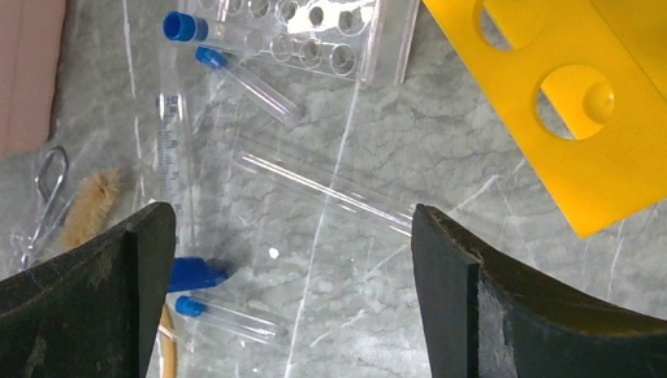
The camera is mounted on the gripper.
Q1. What distance is the spot at (613, 346) from the camera at, in cm? No need to be exact.
A1. 6

Q2. distance camera the spot at (178, 324)
I need it in cm. No need to be exact.
A2. 40

Q3. I need the actual distance from the spot at (367, 352) to the spot at (489, 35), not the on-screen one. I need it in cm. No need to be exact.
A3. 18

